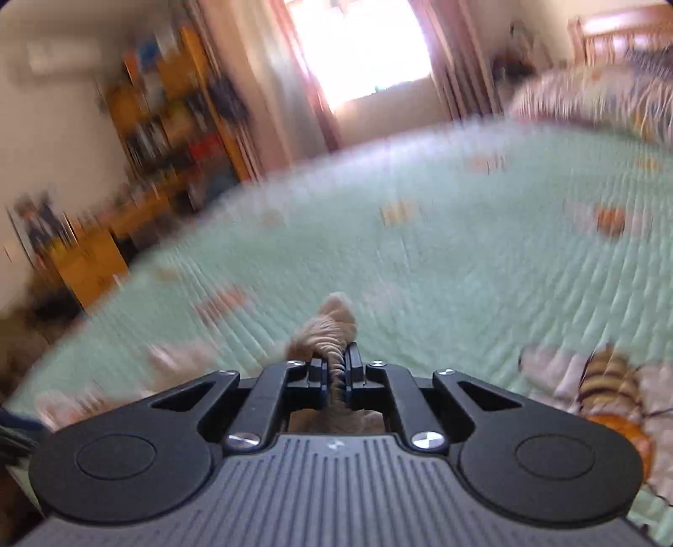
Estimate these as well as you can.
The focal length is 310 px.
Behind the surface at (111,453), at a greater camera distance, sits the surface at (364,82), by 2.10 meters.
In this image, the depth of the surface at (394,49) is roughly 2.00 meters.
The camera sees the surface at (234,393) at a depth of 0.08 meters.
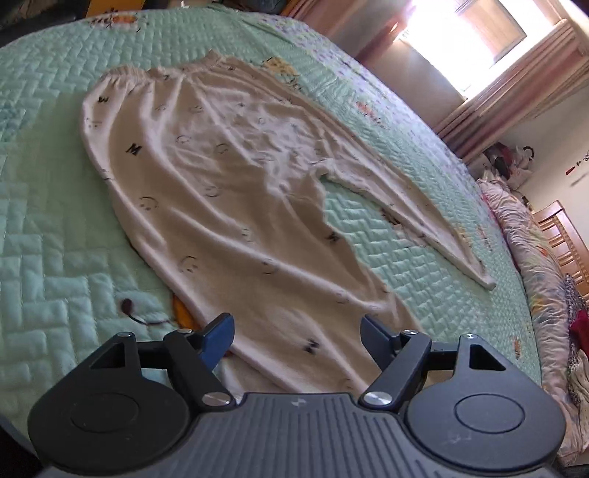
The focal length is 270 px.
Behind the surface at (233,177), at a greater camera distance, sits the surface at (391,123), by 0.53 meters.
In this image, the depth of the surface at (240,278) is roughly 0.17 meters.
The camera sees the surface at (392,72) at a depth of 1.83 meters.
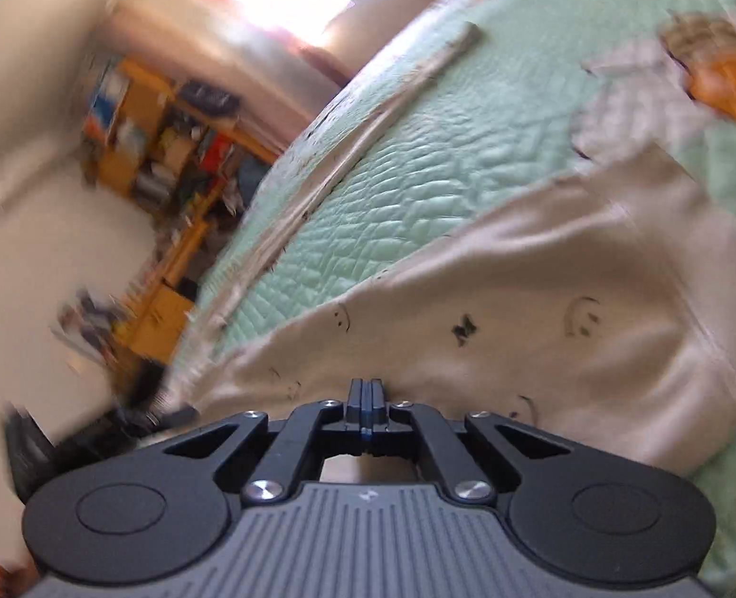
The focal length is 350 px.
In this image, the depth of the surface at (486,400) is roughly 0.11 meters.
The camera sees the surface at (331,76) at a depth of 1.99 meters.
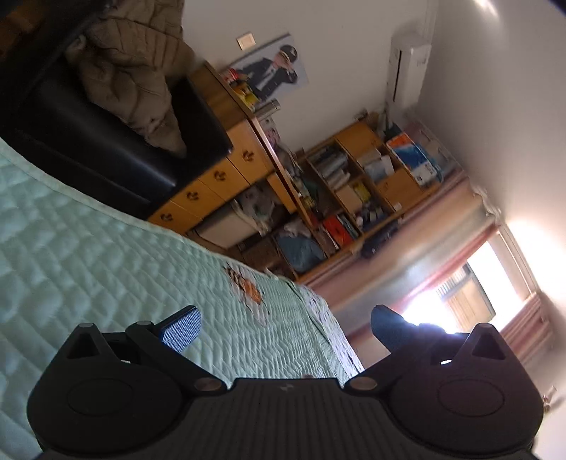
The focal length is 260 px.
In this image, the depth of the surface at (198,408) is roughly 0.05 meters.
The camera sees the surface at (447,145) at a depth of 2.37 meters.
